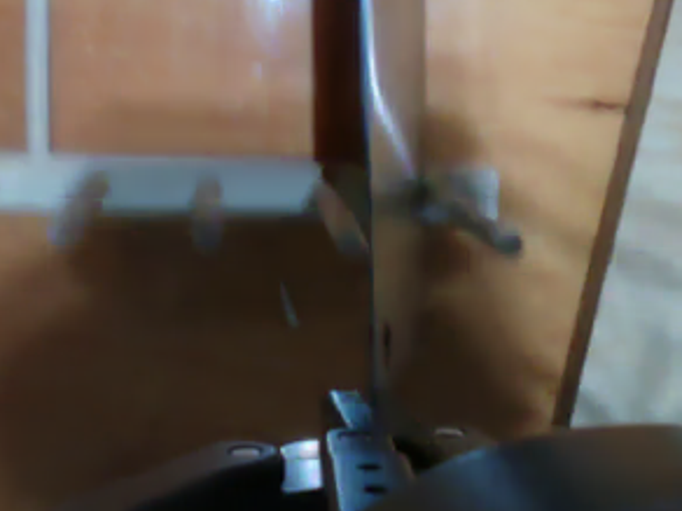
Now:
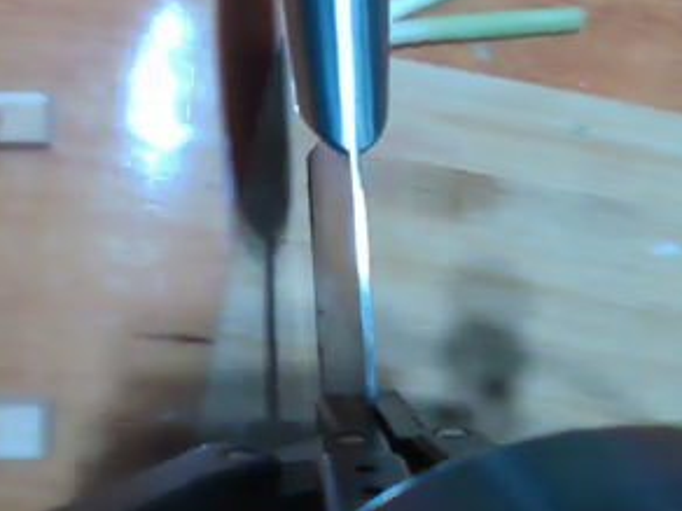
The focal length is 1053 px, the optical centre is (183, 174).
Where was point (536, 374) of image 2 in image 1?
out of view
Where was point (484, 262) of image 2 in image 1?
out of view
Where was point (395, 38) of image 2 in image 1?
out of view
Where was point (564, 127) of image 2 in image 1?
out of view
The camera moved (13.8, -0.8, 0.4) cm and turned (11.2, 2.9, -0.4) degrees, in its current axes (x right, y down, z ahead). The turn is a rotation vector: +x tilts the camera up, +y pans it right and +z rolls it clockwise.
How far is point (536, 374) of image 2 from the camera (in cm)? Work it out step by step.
Same point in image 1: out of view, so can't triangulate
Depth ≈ 38.3 cm
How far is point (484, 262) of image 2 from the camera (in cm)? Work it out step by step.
Same point in image 1: out of view, so can't triangulate
Depth ≈ 38.5 cm
